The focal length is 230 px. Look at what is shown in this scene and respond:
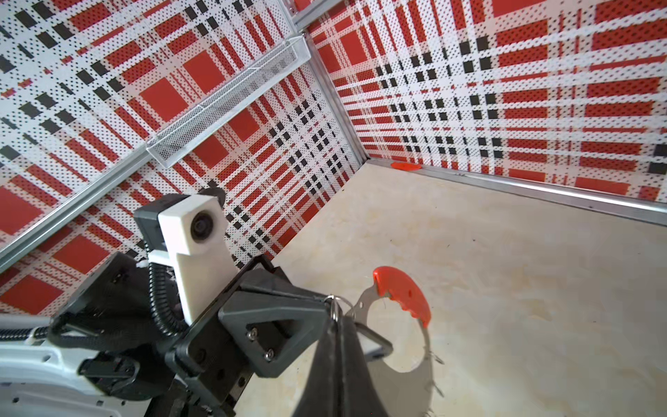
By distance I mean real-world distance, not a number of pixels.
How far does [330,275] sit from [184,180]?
45.9cm

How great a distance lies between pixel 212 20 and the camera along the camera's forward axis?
581 millimetres

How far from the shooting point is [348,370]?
6.6 cm

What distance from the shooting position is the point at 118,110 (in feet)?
1.728

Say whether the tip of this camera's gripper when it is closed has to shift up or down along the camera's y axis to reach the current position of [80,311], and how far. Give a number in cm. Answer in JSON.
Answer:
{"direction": "down", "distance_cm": 2.4}

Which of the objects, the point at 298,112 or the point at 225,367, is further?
the point at 298,112

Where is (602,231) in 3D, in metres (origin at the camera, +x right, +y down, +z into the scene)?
(0.421, 0.042, 0.370)

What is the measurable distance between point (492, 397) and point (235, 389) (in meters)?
0.331

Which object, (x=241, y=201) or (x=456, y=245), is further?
(x=241, y=201)

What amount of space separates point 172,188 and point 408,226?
0.619m

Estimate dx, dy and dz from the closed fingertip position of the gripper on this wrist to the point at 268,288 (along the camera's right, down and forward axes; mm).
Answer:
(-50, 8, 78)

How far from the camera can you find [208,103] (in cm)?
59.0

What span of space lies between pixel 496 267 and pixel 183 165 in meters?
0.746

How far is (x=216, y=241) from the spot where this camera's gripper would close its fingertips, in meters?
0.117

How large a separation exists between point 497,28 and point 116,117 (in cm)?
78.0

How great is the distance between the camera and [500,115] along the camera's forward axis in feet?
1.555

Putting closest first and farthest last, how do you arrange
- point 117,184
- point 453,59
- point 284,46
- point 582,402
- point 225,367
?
point 225,367, point 582,402, point 453,59, point 117,184, point 284,46

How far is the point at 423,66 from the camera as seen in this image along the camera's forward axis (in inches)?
20.25

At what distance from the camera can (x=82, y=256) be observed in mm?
551

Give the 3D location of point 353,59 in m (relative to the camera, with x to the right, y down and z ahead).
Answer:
(0.043, -0.369, 0.637)

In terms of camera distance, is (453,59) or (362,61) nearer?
(453,59)

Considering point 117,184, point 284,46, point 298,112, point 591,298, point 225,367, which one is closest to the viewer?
point 225,367

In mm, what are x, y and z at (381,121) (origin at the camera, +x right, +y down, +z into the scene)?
(140, -243, 737)

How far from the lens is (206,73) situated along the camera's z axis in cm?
60.1

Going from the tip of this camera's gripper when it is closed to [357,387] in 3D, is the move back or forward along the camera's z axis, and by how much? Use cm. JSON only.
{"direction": "back", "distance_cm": 3.3}

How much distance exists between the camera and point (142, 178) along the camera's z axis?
577 millimetres

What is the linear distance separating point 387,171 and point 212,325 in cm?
68.1
